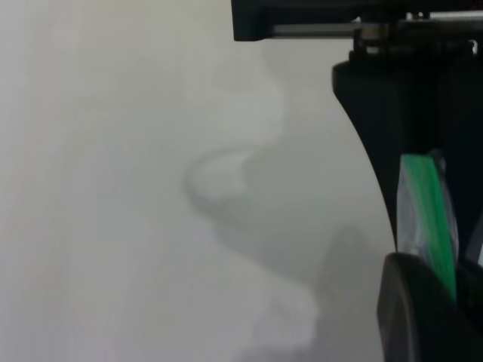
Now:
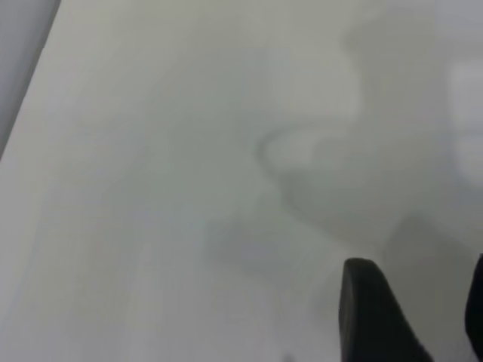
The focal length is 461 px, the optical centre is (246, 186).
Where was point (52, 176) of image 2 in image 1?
out of view
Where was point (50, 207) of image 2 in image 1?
out of view
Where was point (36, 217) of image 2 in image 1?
out of view
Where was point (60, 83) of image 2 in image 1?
out of view
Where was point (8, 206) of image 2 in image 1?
out of view
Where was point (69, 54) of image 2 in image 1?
out of view
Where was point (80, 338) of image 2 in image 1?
out of view
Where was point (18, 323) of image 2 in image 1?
out of view
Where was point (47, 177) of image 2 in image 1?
out of view
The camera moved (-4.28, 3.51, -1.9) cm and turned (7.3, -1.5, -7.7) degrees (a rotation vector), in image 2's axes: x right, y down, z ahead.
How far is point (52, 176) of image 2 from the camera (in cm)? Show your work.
Same point in image 1: out of view, so can't triangulate
Estimated depth ≈ 29.0 cm
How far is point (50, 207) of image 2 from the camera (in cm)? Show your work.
Same point in image 1: out of view, so can't triangulate
Estimated depth ≈ 28.5 cm
